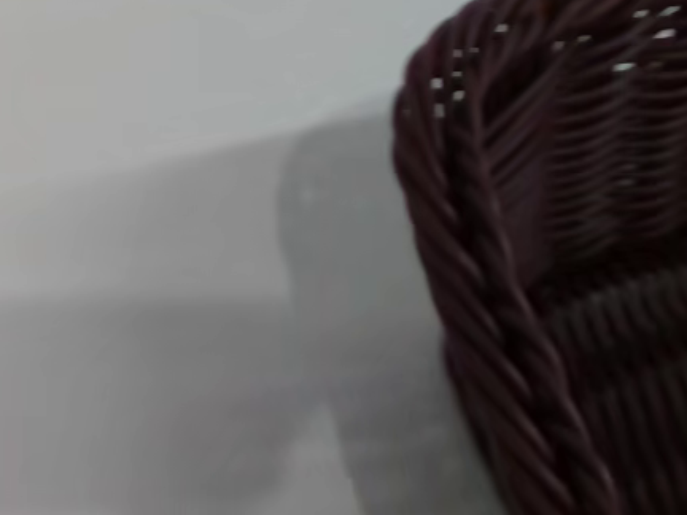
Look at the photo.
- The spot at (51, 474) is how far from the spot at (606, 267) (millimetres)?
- about 184 millimetres
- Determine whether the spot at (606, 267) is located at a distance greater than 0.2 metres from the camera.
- yes
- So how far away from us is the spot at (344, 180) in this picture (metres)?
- about 0.331 metres
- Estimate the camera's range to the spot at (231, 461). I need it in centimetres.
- about 28.9 centimetres
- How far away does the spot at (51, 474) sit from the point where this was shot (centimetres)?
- about 28.1 centimetres
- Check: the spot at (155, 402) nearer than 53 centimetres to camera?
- yes
